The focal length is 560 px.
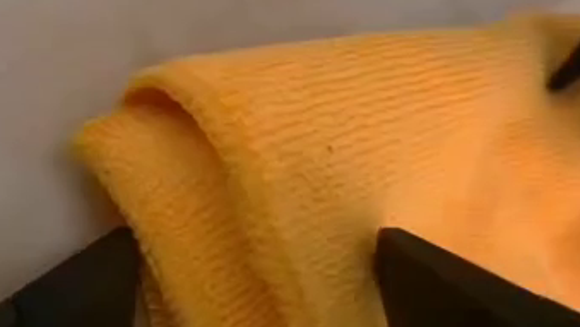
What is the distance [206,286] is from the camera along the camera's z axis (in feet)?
0.319

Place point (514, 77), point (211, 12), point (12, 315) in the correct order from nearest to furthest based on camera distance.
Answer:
1. point (12, 315)
2. point (211, 12)
3. point (514, 77)

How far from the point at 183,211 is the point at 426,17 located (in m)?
0.113

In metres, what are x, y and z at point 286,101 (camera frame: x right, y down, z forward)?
(-0.001, -0.012, 0.105)

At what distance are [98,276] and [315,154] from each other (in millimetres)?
46

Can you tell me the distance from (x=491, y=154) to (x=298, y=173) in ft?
0.215

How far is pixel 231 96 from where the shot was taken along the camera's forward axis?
3.88 inches

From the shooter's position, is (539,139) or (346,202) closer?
(346,202)

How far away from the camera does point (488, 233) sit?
14.3 centimetres

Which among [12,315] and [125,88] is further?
[125,88]

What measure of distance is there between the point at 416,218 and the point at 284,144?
4.0 cm

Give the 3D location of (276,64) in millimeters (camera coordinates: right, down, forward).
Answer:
(-3, -19, 109)

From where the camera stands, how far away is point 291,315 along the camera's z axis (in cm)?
10.0

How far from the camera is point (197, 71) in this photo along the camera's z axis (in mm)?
100

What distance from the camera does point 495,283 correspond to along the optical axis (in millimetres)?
85

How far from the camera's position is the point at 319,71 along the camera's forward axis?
11.3cm

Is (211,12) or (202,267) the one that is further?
(211,12)

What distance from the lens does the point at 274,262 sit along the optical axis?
99 mm

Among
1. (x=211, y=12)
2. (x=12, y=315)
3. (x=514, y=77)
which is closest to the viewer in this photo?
(x=12, y=315)

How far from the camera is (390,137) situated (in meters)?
0.120

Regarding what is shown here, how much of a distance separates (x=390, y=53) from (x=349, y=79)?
0.016 meters

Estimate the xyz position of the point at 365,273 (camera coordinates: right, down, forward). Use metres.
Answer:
(0.014, 0.021, 0.110)

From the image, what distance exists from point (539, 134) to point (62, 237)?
0.418 feet
